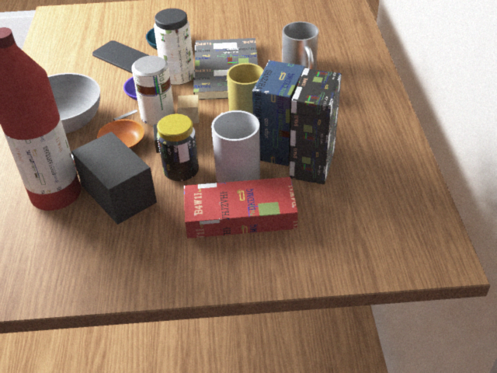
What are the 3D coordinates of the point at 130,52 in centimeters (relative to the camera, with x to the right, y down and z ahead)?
(-26.3, -29.7, 137.3)

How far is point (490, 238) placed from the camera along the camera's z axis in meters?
1.032

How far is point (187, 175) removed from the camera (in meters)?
1.071

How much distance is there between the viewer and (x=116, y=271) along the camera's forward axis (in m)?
0.946

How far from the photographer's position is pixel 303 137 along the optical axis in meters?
1.009

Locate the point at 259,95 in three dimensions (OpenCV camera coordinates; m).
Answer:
(0.018, -0.150, 1.015)

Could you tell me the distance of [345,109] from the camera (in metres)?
1.219

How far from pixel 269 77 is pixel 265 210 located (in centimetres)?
23.0

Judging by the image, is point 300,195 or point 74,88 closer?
point 300,195

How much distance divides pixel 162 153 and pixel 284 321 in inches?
41.64

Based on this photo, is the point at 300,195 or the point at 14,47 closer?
the point at 14,47

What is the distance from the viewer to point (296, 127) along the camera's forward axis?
998mm

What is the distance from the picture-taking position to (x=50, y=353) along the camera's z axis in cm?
189.1

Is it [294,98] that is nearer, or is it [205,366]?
[294,98]

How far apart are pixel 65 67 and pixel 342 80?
598 millimetres

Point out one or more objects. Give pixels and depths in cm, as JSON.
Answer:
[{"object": "box", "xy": [115, 177], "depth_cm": 97.7}, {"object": "mug", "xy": [300, 47], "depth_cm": 124.6}]

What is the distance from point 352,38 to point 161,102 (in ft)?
1.649

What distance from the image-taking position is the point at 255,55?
132.9 cm
